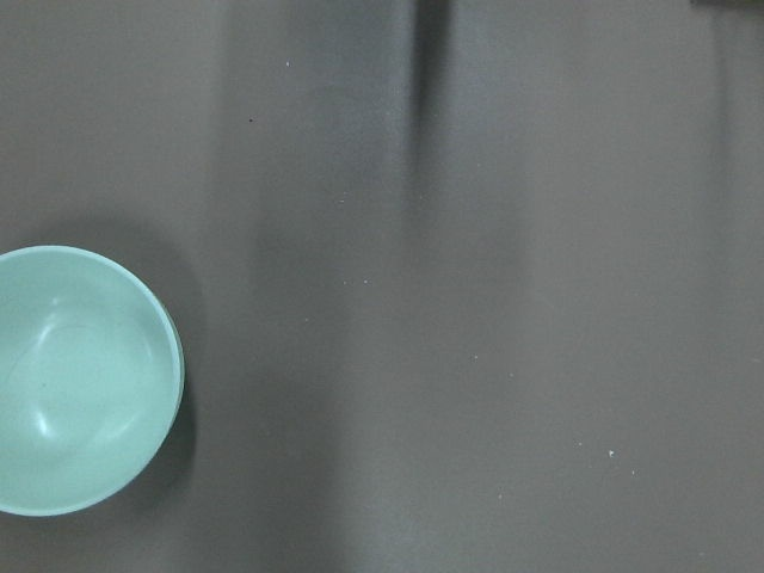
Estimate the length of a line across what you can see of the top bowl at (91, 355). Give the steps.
Real size ≈ 12.9 cm
Edges: (91, 252), (91, 504)
Apparent size = 504 - 252 = 252 px
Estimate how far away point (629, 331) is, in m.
0.34
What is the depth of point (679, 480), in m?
0.34
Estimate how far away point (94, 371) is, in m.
0.33
